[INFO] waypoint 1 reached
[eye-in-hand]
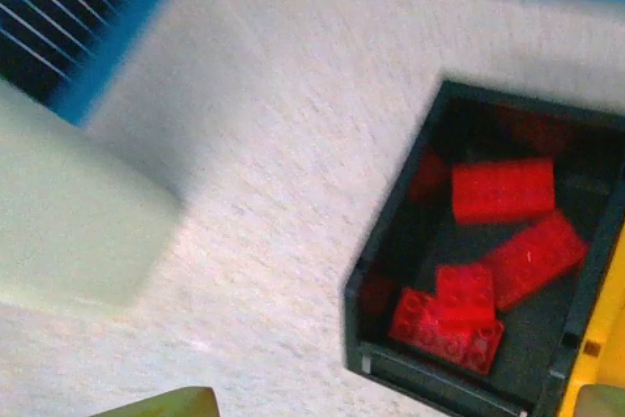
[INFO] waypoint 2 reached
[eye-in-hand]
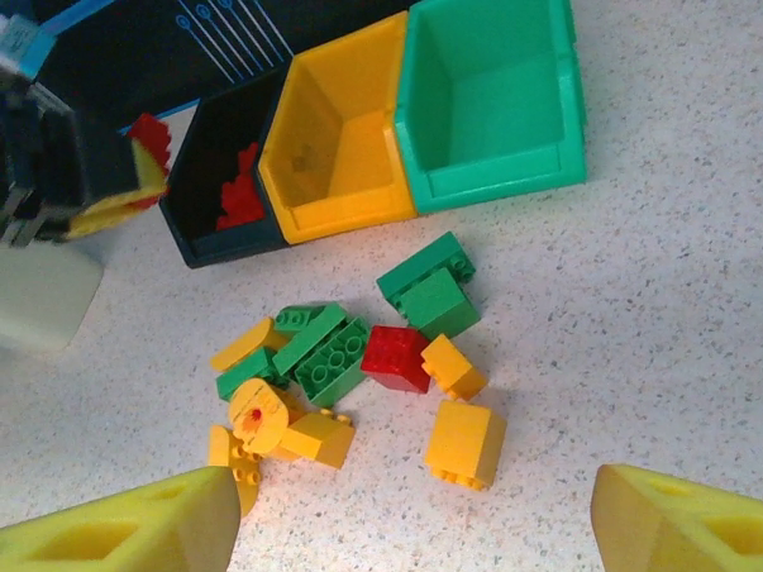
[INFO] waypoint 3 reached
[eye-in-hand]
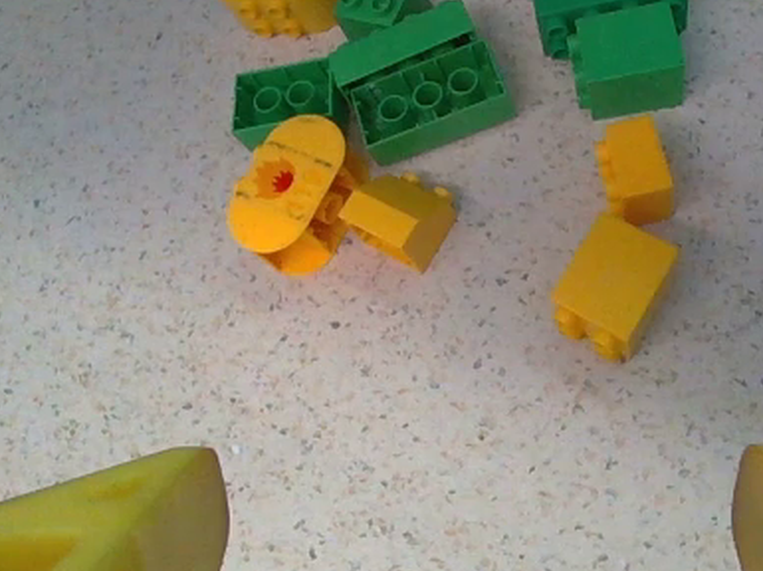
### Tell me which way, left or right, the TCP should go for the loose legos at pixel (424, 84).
left

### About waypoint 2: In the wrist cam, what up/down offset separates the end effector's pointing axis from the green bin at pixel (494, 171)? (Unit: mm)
up 7 mm

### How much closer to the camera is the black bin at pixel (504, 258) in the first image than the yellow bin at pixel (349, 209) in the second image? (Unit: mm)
78 mm

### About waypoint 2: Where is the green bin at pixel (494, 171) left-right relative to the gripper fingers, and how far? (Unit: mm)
right 57 mm

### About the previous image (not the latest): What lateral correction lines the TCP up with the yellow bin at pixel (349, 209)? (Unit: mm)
left 48 mm

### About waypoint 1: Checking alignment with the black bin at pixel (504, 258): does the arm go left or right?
right

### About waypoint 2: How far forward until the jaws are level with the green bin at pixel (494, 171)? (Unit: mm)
277 mm

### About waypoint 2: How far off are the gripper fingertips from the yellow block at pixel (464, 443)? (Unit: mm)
185 mm

